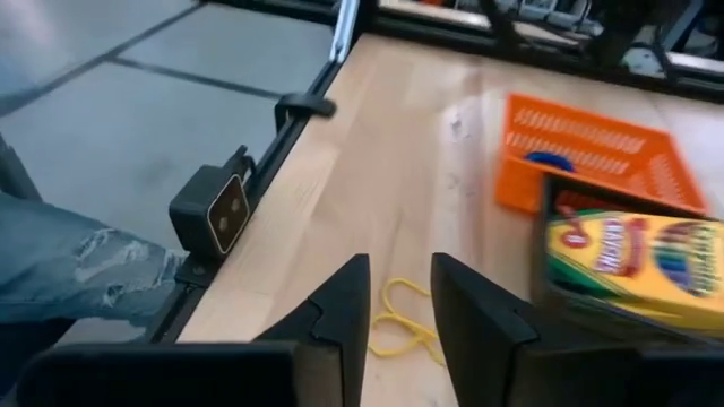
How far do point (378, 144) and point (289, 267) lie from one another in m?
0.17

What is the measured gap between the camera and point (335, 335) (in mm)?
60

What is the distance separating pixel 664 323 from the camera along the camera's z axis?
199 mm

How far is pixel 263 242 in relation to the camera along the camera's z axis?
10.56 inches

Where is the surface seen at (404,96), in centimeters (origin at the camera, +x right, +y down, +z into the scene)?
(4.9, -12.9, 43.8)

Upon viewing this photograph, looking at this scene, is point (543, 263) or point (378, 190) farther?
point (378, 190)

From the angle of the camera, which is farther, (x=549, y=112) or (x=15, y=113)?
(x=15, y=113)

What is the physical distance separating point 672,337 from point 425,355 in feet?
0.45

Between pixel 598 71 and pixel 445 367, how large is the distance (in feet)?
1.70

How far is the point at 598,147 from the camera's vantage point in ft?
1.16

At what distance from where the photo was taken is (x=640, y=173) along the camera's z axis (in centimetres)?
34.4

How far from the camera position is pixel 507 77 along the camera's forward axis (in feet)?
1.67

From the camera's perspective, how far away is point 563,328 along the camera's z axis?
6.2cm

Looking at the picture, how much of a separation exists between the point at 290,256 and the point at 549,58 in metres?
0.49

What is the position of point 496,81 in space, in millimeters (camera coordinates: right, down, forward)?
(180, -167, 495)

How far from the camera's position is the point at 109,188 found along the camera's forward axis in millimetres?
1227

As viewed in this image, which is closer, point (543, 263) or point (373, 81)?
point (543, 263)

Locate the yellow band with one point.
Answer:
(403, 322)
